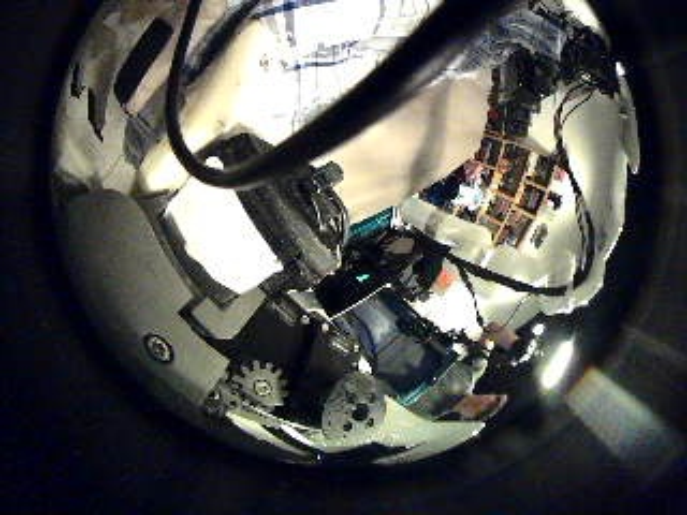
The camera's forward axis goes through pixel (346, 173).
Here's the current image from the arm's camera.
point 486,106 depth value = 61.9cm.
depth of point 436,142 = 39.8cm.
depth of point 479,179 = 143.7cm.
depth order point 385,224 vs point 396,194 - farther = Point 385,224.
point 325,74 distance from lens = 18.5cm.
